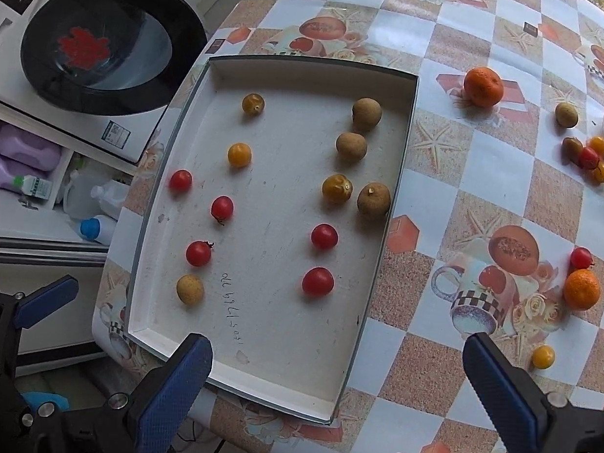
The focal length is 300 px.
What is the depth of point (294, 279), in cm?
24.3
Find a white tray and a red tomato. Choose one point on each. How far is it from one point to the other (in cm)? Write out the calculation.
White tray: at (288, 359), depth ≈ 24.0 cm
Red tomato: at (318, 282), depth ≈ 22.4 cm
Difference across the image ≈ 7.3 cm
Depth difference = 24.0 - 22.4 = 1.6 cm
Straight-line distance = √(difference across the image² + depth difference²) = √(7.3² + 1.6²) = 7.5 cm
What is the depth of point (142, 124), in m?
0.81
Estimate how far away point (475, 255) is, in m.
0.23
